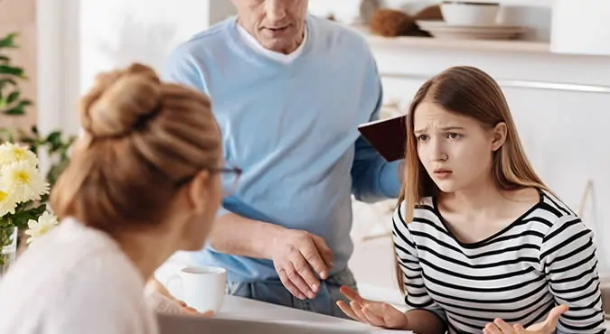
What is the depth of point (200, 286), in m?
2.93
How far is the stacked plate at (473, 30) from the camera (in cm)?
421.1
